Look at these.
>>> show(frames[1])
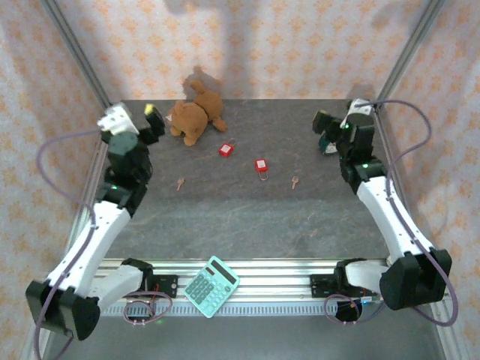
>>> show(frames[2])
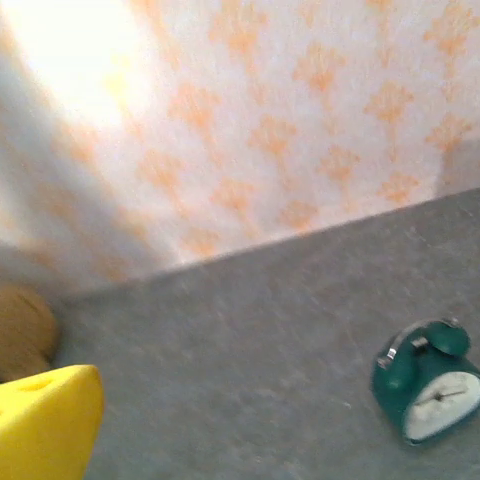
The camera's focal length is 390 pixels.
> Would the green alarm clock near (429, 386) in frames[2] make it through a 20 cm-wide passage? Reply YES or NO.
YES
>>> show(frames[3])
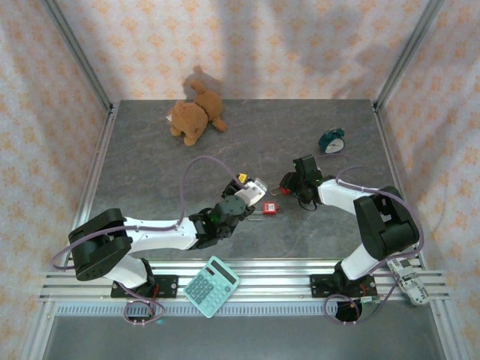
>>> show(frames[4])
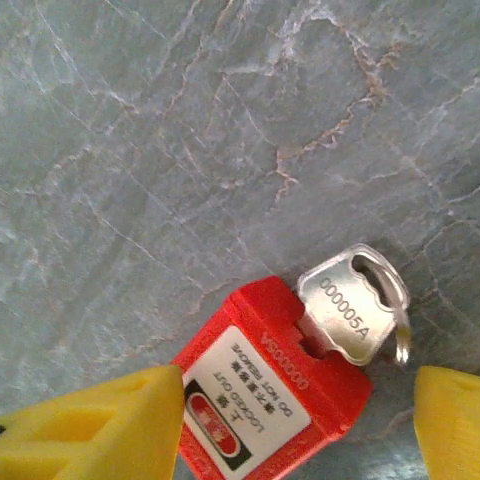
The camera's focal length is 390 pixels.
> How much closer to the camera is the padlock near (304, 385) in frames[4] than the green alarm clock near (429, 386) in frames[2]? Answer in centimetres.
21.3 cm
